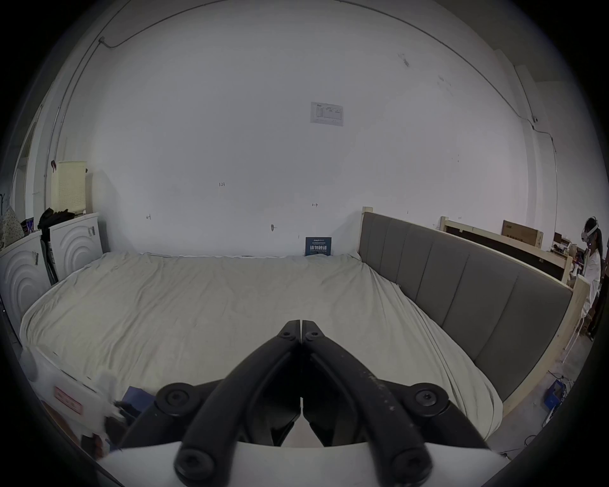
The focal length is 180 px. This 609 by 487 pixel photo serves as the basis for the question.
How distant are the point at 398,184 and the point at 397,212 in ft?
0.682

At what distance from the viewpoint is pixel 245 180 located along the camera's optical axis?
3.450 ft

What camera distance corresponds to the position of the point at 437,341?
1.196 feet

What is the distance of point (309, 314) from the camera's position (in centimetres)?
56.5

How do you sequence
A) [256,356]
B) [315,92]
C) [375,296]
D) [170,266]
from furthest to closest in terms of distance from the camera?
[315,92], [170,266], [375,296], [256,356]

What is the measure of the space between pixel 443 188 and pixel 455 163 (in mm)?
315

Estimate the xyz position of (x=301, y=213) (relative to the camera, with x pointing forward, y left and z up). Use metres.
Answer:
(1.154, 0.021, 0.200)

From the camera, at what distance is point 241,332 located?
467mm

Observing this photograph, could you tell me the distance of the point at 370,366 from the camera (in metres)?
0.357

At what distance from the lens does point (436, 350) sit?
1.124 feet

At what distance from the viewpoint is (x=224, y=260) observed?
1016mm

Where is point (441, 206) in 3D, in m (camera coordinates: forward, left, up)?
(1.257, -1.196, 0.328)

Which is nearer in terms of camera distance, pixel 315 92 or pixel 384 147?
pixel 315 92

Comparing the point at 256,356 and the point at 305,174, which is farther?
the point at 305,174

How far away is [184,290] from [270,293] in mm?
367

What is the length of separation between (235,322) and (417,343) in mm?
544

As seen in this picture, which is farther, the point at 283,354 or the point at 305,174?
the point at 305,174

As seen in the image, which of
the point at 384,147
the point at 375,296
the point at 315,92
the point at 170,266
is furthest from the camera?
the point at 384,147

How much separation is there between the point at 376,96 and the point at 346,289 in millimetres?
1359

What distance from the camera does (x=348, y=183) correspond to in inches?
44.73

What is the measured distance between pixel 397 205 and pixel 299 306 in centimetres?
106.1

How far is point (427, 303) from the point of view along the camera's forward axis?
49.1cm

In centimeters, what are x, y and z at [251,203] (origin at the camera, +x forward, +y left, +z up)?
(109.6, 34.2, 25.9)
